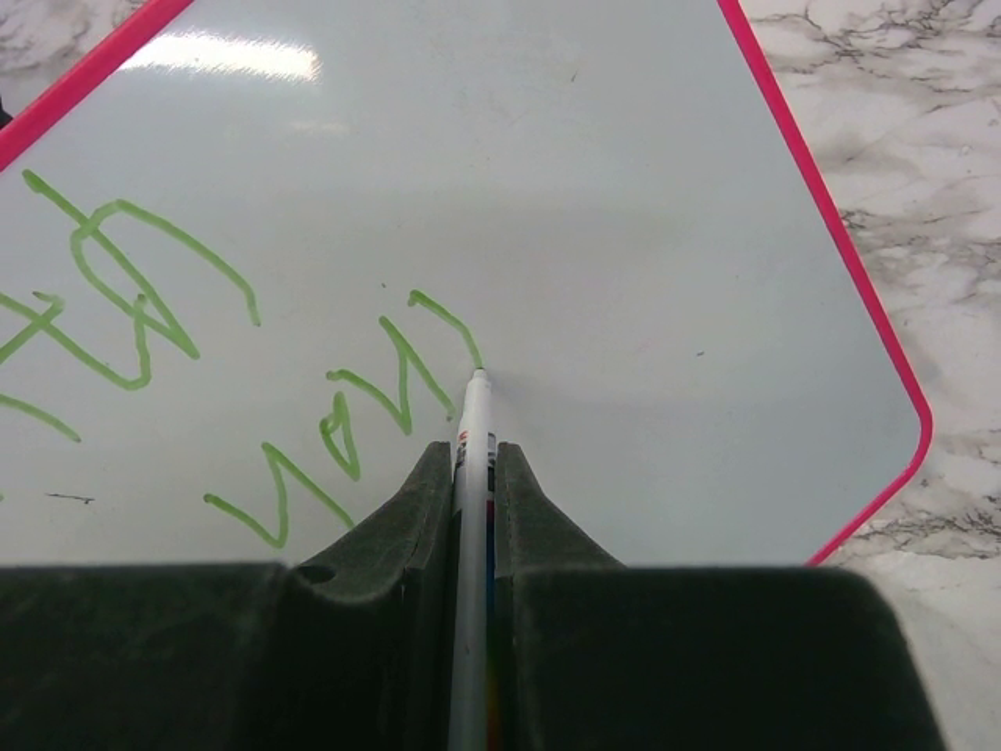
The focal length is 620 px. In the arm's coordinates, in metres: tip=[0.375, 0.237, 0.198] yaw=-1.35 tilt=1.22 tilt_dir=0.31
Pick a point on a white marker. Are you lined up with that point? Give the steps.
White marker: pixel (466, 712)
Spot straight below the gripper: (479, 460)
Gap right in the image ≈ 0.014 m (measured parallel to the ground, though from here the point appears left of the landing spot)
Gap up in the image ≈ -0.046 m
Image right, in the arm's axes = (cos(yaw), sin(yaw)) = (cos(-1.35), sin(-1.35)) = (0.219, -0.976)
Image up, in the arm's axes = (-sin(yaw), cos(yaw)) = (0.976, 0.219)
Move = gap right × image right + gap up × image up = 0.014 × (0.219, -0.976) + (-0.046) × (0.976, 0.219) = (-0.042, -0.024) m
New position = tip + move = (0.375, 0.237) + (-0.042, -0.024) = (0.333, 0.213) m
Length of the move = √((-0.042)² + (-0.024)²) = 0.048 m
Lined up (within 0.02 m)? 0.048 ≥ 0.02, so no
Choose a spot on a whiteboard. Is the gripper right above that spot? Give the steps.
Whiteboard: pixel (571, 171)
Spot straight below the gripper: (479, 460)
Gap right in the image ≈ 0.025 m
Gap up in the image ≈ 0.086 m
Image right, in the arm's axes = (cos(yaw), sin(yaw)) = (cos(-1.35), sin(-1.35)) = (0.219, -0.976)
Image up, in the arm's axes = (-sin(yaw), cos(yaw)) = (0.976, 0.219)
Move = gap right × image right + gap up × image up = 0.025 × (0.219, -0.976) + 0.086 × (0.976, 0.219) = (0.089, -0.006) m
New position = tip + move = (0.375, 0.237) + (0.089, -0.006) = (0.464, 0.231) m
Length of the move = √(0.089² + (-0.006)²) = 0.089 m
Lined up (within 0.02 m)? 0.089 ≥ 0.02, so no
